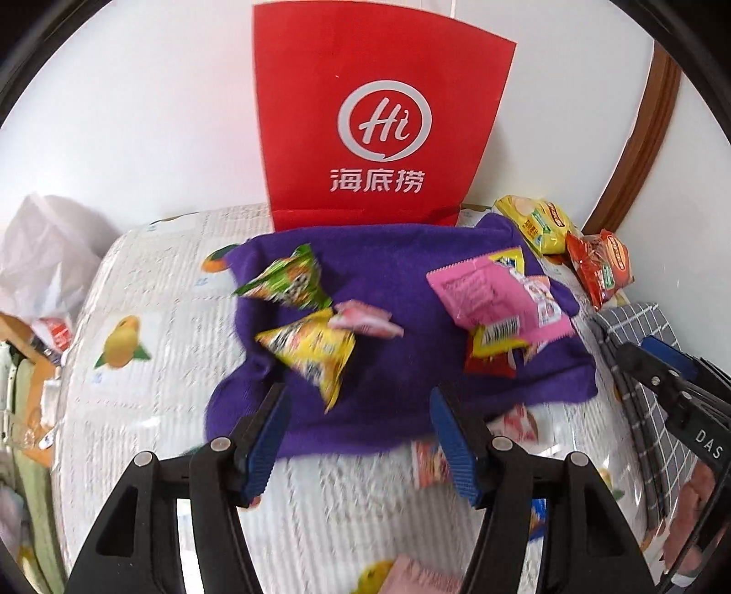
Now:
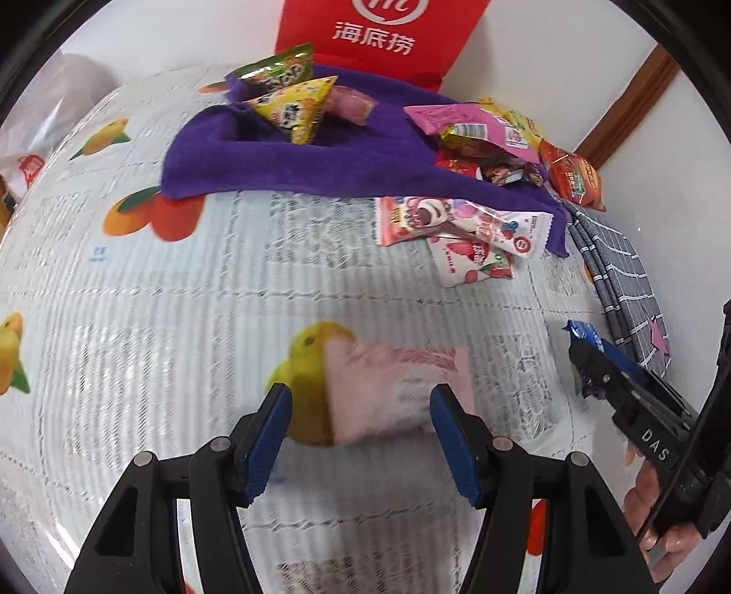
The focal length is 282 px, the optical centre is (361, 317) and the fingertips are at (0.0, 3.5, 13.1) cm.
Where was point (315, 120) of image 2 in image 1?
[341, 374]
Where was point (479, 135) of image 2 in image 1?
[511, 335]
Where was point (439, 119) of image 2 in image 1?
[467, 298]
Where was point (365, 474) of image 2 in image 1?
out of view
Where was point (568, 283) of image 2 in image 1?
[595, 424]
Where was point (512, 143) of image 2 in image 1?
[545, 320]
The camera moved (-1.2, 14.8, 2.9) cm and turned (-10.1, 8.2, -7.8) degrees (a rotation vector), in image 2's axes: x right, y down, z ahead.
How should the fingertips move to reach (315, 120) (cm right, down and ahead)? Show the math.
In image 1: (341, 374)
Lens distortion: too large to triangulate
Depth ≈ 17.1 cm
Right of the camera ≈ -3.4 cm
Down from the camera ≈ -14.8 cm
From the fingertips = (right, down, depth) − fingertips = (-3.4, -14.8, 17.1) − (0.0, 3.5, 13.1) = (-3.4, -18.3, 4.0) cm
Between the fingers? no
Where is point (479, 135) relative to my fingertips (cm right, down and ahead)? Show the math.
In image 1: (511, 335)
Lens distortion: too large to triangulate
Depth ≈ 19.1 cm
Right of the camera ≈ 10.3 cm
Down from the camera ≈ -15.8 cm
From the fingertips = (right, down, depth) − fingertips = (10.3, -15.8, 19.1) − (0.0, 3.5, 13.1) = (10.3, -19.3, 6.0) cm
Between the fingers? no
